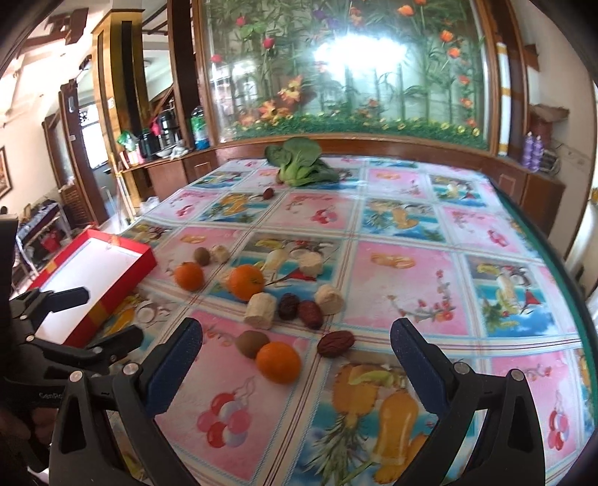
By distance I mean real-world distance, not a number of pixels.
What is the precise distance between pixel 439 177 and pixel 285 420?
54.1 cm

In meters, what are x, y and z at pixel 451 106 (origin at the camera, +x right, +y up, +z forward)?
(0.900, 0.850, 0.904)

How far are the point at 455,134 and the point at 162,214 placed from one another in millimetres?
1444

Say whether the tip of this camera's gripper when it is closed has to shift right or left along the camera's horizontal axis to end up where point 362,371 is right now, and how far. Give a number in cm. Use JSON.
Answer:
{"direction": "right", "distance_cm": 4.9}

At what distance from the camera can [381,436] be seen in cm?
10.9

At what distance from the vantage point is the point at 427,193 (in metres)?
0.399

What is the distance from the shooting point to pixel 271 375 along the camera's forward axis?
0.461 feet

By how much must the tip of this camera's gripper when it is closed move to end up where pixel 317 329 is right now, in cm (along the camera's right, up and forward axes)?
(1.7, -2.9, 6.1)

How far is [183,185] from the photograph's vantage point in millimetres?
1439

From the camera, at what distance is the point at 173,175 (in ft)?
4.635

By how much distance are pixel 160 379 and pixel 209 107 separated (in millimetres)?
1633

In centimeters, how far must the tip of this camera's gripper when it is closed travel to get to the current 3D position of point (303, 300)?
7.5

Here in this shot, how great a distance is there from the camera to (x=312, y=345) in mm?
178

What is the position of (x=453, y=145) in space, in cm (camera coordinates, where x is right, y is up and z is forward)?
(88.9, 60.8, 97.3)

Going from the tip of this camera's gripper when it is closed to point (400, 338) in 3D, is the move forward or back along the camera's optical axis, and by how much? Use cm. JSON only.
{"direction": "back", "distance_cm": 3.8}

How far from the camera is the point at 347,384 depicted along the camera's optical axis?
0.479 feet

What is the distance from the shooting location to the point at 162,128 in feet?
4.726

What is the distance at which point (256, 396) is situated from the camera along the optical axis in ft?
0.472

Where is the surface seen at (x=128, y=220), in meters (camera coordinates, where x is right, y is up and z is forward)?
(-1.714, 0.336, 1.884)

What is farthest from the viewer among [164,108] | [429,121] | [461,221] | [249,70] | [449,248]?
[164,108]

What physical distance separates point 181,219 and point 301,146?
10.99 inches

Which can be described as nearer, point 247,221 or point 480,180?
point 247,221

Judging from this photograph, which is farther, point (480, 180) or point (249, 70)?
point (249, 70)

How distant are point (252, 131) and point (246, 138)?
0.211 ft

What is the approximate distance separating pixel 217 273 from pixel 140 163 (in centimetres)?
183.4

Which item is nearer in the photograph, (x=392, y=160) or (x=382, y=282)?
(x=382, y=282)

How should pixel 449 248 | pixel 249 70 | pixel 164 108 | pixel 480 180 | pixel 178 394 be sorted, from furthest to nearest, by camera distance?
pixel 164 108 → pixel 249 70 → pixel 480 180 → pixel 449 248 → pixel 178 394
